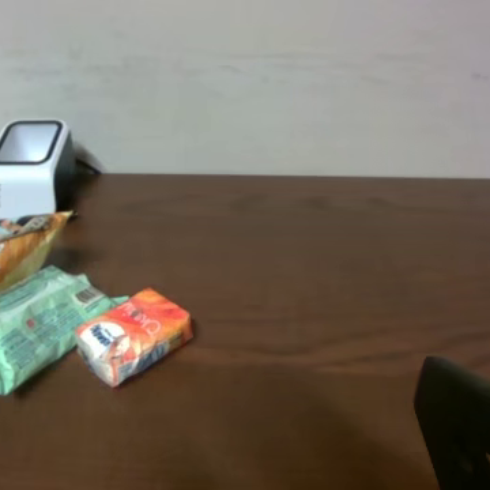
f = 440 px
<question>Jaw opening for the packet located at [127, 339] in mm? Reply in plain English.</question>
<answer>The packet located at [127, 339]: about 49 mm.</answer>
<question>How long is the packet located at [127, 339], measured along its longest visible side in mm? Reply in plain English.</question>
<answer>I'd put the packet located at [127, 339] at 76 mm.</answer>
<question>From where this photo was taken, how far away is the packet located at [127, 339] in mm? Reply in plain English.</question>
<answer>300 mm or so.</answer>
